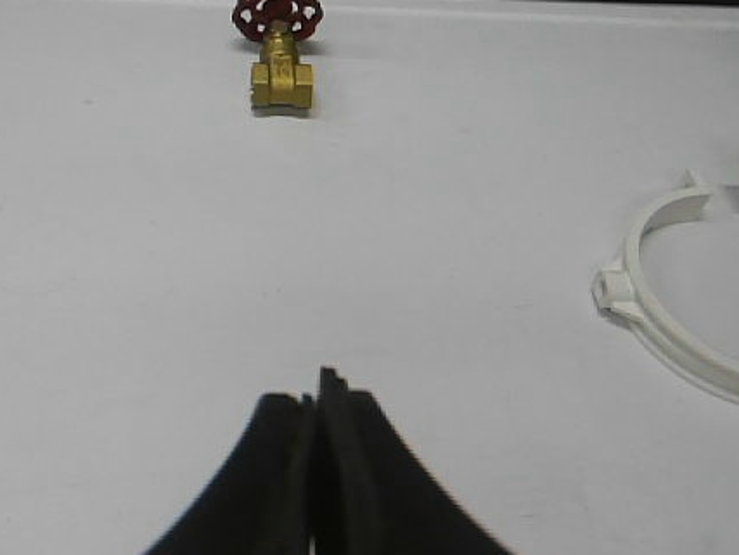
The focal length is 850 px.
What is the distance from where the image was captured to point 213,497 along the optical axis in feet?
0.293

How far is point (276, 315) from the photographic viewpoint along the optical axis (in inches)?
15.30

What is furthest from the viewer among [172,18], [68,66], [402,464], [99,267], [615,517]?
[172,18]

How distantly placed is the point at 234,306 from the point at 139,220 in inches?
2.80

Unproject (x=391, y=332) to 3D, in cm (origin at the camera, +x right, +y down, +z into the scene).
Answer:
(1.0, 2.5, 39.2)

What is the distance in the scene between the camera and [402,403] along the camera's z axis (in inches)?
14.55

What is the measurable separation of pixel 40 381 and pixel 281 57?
224mm

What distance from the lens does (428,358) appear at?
0.386 metres

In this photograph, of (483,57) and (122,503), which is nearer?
(122,503)

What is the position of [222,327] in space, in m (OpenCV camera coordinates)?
(-0.066, 0.023, 0.380)

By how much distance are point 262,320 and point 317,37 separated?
22.4cm

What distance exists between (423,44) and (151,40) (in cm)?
16.9

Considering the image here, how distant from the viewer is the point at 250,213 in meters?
0.426

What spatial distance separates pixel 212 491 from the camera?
9.0 cm

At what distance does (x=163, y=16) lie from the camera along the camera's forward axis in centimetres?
51.9

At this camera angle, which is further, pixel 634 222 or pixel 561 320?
pixel 634 222

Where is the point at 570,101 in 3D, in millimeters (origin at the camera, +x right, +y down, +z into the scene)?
(121, -107, 521)

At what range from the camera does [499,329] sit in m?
0.403

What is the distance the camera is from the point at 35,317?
0.368 m

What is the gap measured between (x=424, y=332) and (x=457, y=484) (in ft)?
0.245

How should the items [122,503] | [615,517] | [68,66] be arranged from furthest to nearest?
[68,66] → [615,517] → [122,503]

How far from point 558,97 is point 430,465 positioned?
0.875ft
